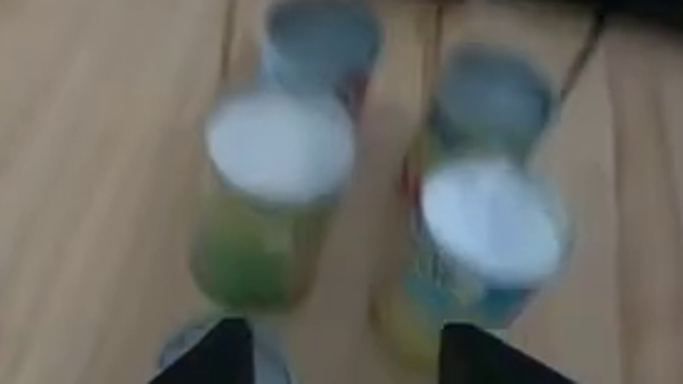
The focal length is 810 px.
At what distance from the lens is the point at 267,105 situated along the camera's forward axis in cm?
36.4

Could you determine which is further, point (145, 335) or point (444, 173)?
point (145, 335)

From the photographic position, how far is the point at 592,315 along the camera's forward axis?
1.650ft

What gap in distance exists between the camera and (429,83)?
0.604 metres

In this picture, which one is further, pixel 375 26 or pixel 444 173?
pixel 375 26

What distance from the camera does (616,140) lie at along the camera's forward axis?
1.988 ft

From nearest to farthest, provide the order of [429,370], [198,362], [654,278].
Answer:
[198,362] → [429,370] → [654,278]

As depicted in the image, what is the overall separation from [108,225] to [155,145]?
69mm

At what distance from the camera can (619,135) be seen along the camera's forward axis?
2.003 feet

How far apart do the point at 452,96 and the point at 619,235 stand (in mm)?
189

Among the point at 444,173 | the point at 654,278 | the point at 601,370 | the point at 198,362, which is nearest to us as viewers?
the point at 198,362

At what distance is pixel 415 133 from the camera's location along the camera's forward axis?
0.498 metres

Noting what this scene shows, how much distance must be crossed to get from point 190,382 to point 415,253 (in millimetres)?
286

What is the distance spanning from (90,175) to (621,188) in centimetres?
36.0

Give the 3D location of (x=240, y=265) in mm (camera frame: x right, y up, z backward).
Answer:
(-47, -34, -373)

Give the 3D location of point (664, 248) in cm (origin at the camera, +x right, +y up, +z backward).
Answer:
(21.3, -3.8, -54.9)

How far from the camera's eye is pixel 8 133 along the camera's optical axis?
1.641ft

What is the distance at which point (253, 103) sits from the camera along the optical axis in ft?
1.190

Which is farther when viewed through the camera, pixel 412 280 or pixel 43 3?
pixel 43 3

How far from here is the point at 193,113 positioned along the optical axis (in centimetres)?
54.1

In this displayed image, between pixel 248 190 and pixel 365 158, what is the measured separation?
6.67 inches

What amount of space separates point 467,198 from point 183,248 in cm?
19.2

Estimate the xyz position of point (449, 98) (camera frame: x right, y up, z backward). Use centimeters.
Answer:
(5.6, 4.9, -43.1)
